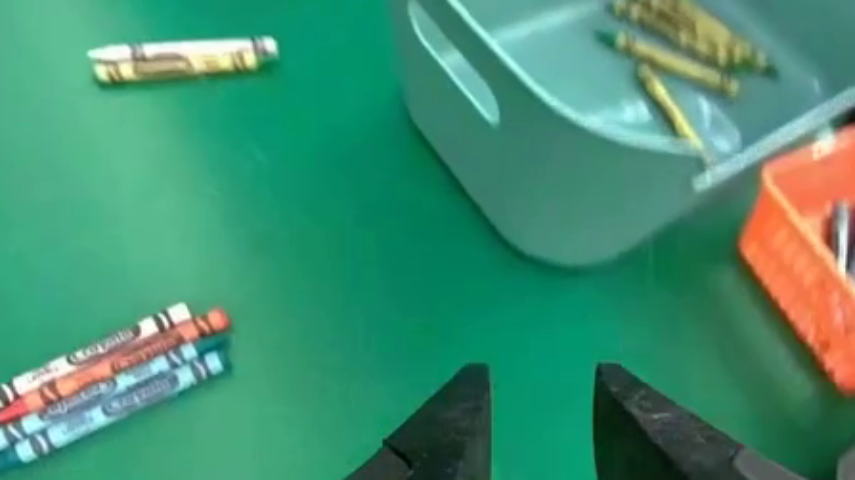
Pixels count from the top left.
How far do I shift left or right to line up with the orange-red crayon at [207, 324]?

Left 5.3 in

How far do the arm's fingertips sit from the teal bin at [540, 123]?

4.8 in

Say the depth of the orange-red crayon at [207, 324].

10.4 in

